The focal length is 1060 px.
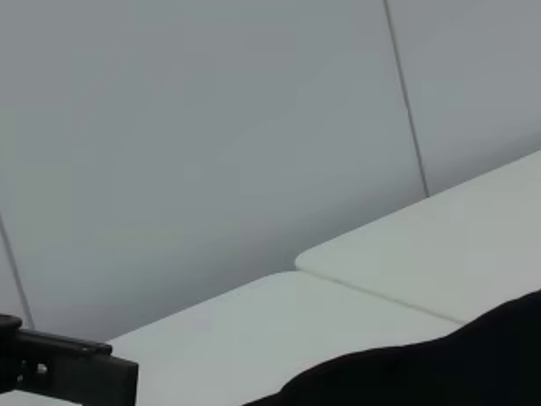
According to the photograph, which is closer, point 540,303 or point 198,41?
point 540,303

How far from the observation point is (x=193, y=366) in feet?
2.463

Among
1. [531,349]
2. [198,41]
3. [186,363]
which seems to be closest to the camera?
[531,349]

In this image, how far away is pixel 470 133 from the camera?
1041 millimetres

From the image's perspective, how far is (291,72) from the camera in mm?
941

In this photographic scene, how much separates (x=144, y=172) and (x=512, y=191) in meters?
0.320

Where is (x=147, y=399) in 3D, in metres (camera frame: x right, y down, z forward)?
(-0.082, 0.132, 0.718)

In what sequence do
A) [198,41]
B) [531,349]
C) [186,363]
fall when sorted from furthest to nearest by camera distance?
1. [198,41]
2. [186,363]
3. [531,349]

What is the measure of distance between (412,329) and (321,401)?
11.3 centimetres

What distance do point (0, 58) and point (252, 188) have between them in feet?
0.834

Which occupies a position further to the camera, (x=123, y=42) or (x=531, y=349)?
(x=123, y=42)

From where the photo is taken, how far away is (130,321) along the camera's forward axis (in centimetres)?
91.3

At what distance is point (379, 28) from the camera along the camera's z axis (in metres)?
0.973

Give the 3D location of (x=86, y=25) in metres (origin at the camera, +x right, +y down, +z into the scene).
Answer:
(-0.149, -0.144, 0.847)

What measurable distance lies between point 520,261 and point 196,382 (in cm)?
25.2

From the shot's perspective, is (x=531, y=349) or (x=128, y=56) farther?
(x=128, y=56)

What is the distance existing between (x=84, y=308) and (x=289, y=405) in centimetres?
30.1

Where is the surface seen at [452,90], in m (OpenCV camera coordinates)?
(0.173, -0.108, 1.022)

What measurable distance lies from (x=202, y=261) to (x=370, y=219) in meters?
0.173

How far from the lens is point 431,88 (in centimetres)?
101.2

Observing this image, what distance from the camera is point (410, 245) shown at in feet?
2.873

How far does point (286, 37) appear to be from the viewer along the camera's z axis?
3.056 ft

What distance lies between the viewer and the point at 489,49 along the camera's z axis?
1032 millimetres
